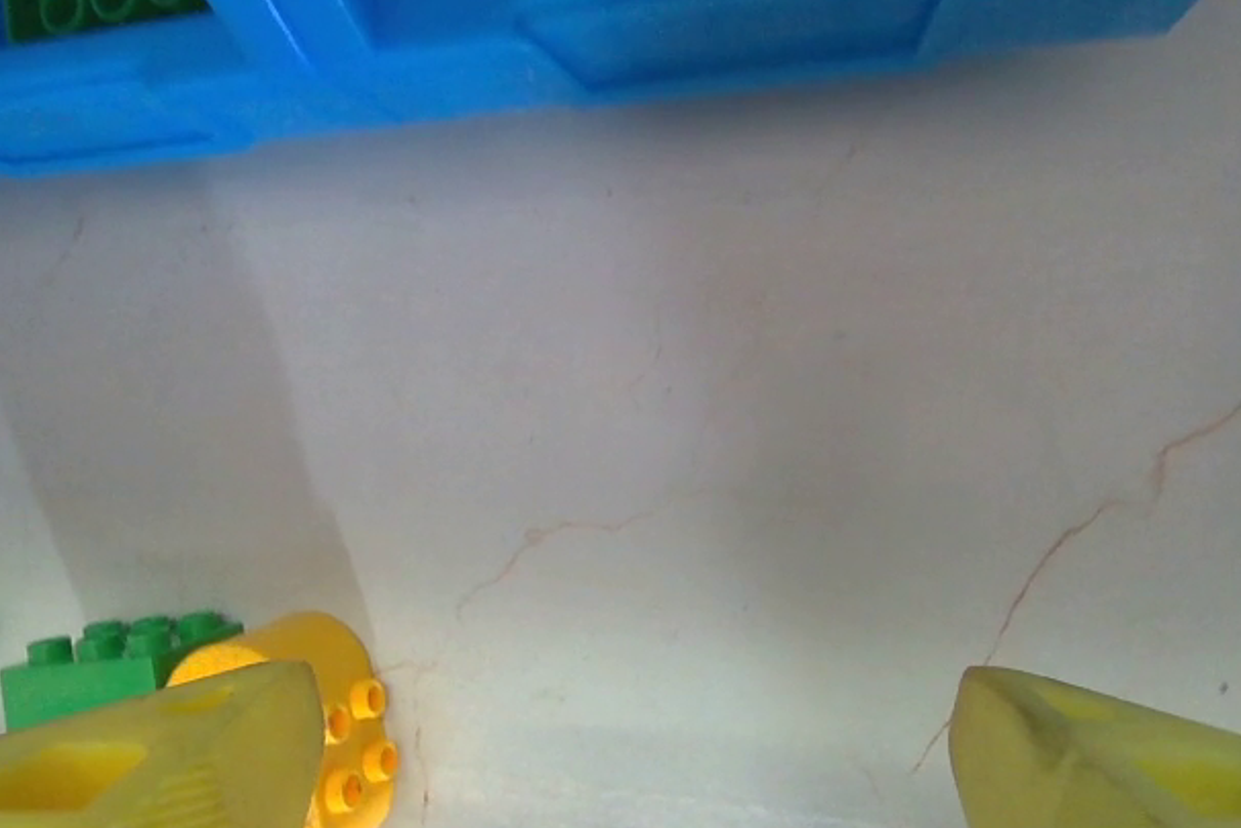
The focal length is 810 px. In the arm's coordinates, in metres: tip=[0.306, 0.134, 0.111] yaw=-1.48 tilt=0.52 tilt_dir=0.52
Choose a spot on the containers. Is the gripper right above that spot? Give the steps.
Containers: at (592, 37)
Where the gripper would land: (732, 561)
Error right in the picture ≈ -0.020 m
Error up in the picture ≈ 0.101 m
Picture right, in the arm's axes = (cos(yaw), sin(yaw)) = (cos(-1.48), sin(-1.48)) = (0.091, -0.996)
Picture up, in the arm's axes = (-sin(yaw), cos(yaw)) = (0.996, 0.091)
Move = error right * picture right + error up * picture up = -0.020 * (0.091, -0.996) + 0.101 * (0.996, 0.091) = (0.099, 0.029) m
Goal = tip + move = (0.306, 0.134) + (0.099, 0.029) = (0.405, 0.163) m
Distance to move = sqrt(0.099^2 + 0.029^2) = 0.103 m
Lined up (within 0.02 m)? 0.103 >= 0.02, so no
